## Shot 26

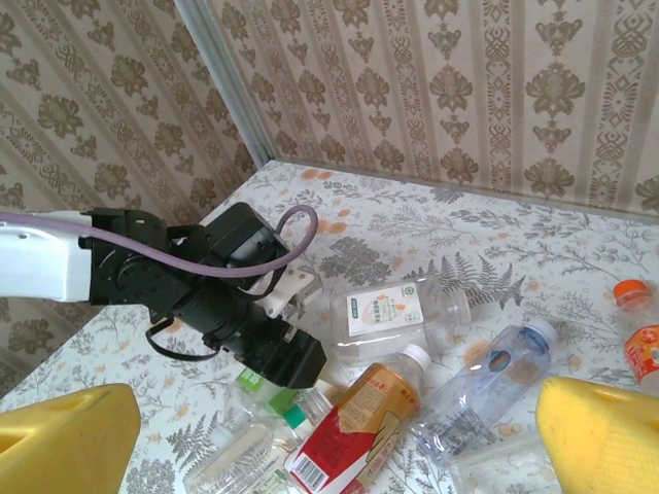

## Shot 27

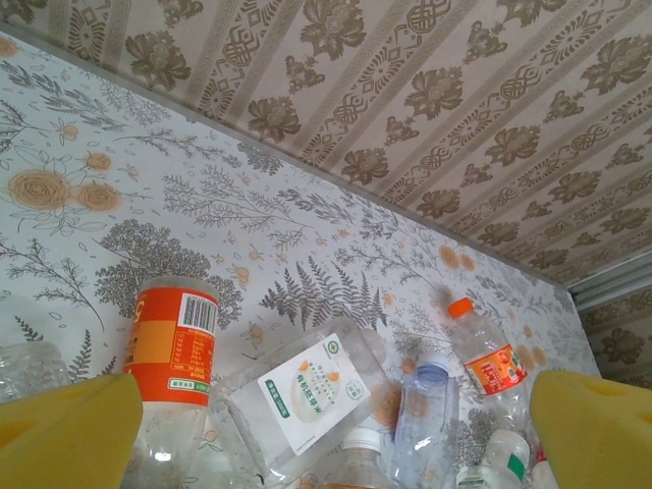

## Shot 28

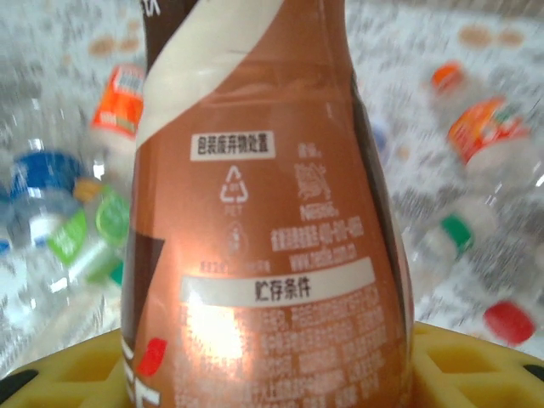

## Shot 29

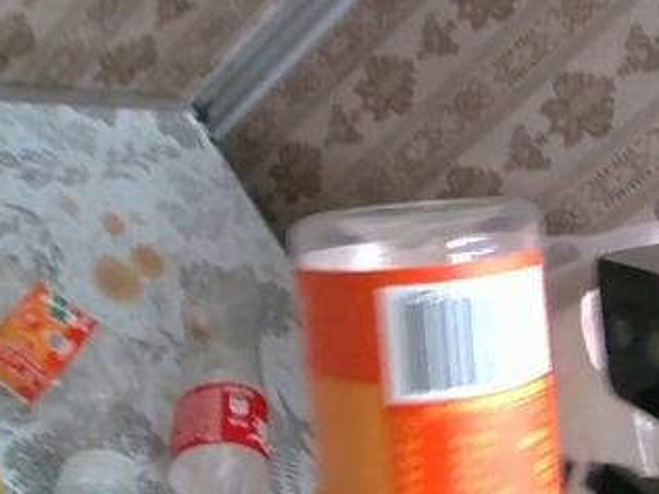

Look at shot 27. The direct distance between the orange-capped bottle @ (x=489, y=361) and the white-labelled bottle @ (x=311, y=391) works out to 25.1 cm.
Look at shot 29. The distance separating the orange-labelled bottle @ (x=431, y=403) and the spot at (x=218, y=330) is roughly 49.9 cm.
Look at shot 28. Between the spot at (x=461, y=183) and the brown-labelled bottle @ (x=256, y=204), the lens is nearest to the brown-labelled bottle @ (x=256, y=204).
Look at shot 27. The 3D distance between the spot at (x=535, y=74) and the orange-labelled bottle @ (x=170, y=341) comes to 45.6 cm.
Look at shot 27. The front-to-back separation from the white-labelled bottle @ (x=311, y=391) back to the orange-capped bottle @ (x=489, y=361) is 15.1 cm.
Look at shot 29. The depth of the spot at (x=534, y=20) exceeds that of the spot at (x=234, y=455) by 21.1 cm.
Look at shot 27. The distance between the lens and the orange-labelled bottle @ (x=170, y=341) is 25.8 cm.
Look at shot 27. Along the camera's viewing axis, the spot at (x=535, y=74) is 43.9 cm out.
